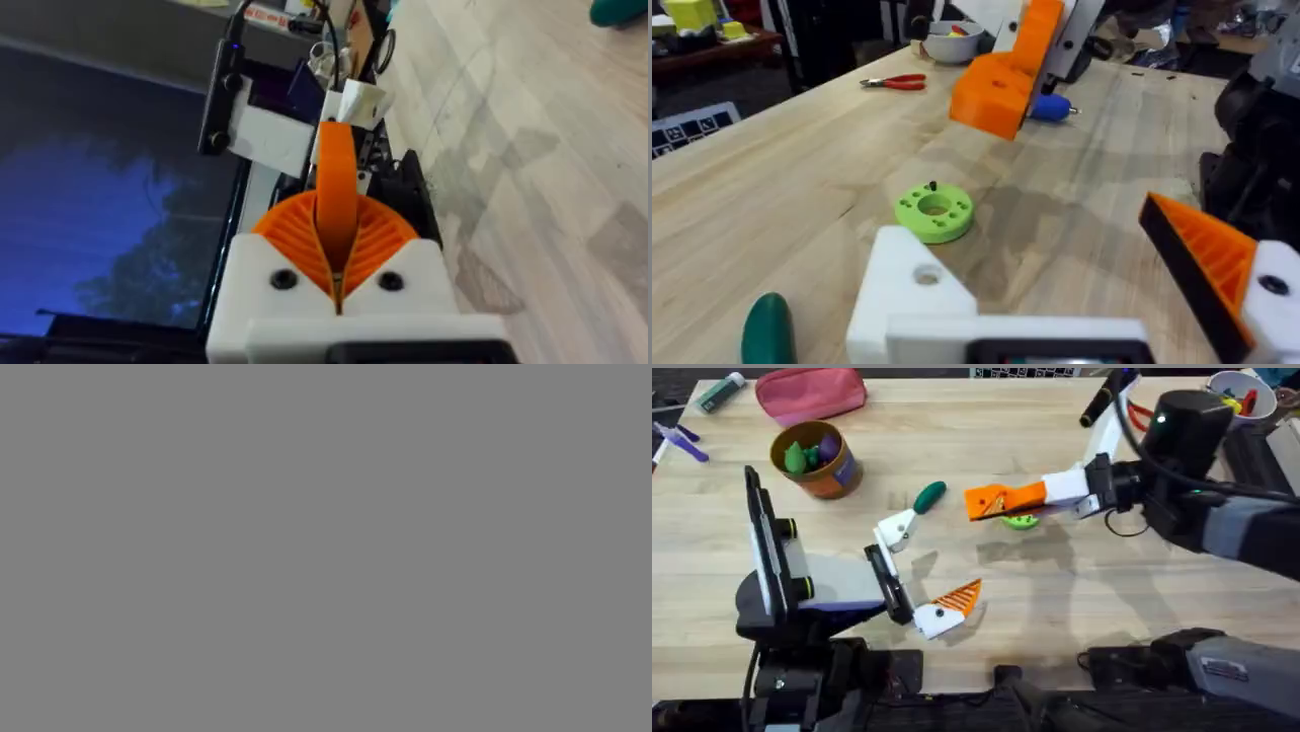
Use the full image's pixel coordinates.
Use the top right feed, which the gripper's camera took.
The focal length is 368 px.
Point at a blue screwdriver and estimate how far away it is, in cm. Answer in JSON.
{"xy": [1051, 107], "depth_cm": 61.1}
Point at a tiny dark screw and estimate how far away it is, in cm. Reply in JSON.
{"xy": [932, 186], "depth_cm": 43.7}
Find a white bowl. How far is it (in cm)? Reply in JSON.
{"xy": [951, 41], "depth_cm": 80.2}
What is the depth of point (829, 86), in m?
0.752
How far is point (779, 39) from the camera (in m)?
1.444
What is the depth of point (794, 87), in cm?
262.4
